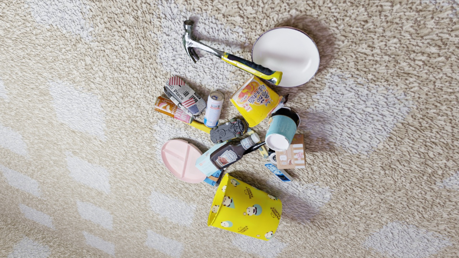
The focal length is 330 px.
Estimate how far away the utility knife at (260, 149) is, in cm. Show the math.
Opposite edges: (248, 128), (267, 157)
Real size parallel to the image plane ≈ 13.0 cm
Size in pixels = √((267 - 248)² + (157 - 128)²) = 35 px
Distance from the camera = focal length × real size / size in pixels = 330 × 13.0 / 35 = 122.6 cm
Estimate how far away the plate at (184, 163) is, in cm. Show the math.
Opposite edges: (161, 153), (202, 153)
Real size parallel to the image plane ≈ 17.6 cm
Size in pixels = 202 - 161 = 41 px
Distance from the camera = focal length × real size / size in pixels = 330 × 17.6 / 41 = 141.7 cm
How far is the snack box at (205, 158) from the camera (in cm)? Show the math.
Opposite edges: (195, 166), (227, 141)
Real size parallel to the image plane ≈ 15.8 cm
Size in pixels = √((227 - 195)² + (166 - 141)²) = 41 px
Distance from the camera = focal length × real size / size in pixels = 330 × 15.8 / 41 = 127.2 cm
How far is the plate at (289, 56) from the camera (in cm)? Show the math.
Opposite edges: (251, 55), (319, 55)
Real size parallel to the image plane ≈ 19.3 cm
Size in pixels = 319 - 251 = 68 px
Distance from the camera = focal length × real size / size in pixels = 330 × 19.3 / 68 = 93.7 cm
